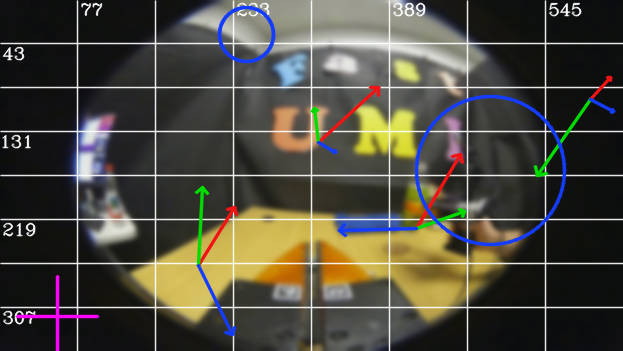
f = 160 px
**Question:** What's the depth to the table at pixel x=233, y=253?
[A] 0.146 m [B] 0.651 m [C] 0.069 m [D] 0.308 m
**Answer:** [D] 0.308 m

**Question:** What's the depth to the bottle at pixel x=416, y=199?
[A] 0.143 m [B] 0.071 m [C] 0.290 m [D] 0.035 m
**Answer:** [C] 0.290 m

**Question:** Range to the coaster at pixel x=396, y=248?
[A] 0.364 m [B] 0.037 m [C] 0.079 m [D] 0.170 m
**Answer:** [A] 0.364 m

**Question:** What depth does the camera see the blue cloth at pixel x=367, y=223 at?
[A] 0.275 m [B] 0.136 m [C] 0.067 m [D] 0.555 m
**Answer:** [D] 0.555 m

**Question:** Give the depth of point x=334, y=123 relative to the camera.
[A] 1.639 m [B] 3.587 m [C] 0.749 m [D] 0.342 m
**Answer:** [C] 0.749 m

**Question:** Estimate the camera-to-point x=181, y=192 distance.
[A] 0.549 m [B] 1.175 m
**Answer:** [A] 0.549 m

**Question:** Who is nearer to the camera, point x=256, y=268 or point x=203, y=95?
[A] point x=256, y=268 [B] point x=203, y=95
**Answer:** [A] point x=256, y=268

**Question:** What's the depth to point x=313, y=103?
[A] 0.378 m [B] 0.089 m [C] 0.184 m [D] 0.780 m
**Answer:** [D] 0.780 m

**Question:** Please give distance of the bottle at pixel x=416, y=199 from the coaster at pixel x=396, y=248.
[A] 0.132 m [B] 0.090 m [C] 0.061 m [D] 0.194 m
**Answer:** [D] 0.194 m

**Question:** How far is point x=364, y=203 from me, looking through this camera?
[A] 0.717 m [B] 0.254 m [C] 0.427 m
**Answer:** [A] 0.717 m

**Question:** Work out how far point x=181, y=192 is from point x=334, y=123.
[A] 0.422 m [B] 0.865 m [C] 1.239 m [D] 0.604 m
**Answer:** [B] 0.865 m

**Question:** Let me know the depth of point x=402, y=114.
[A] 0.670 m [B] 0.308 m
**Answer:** [A] 0.670 m

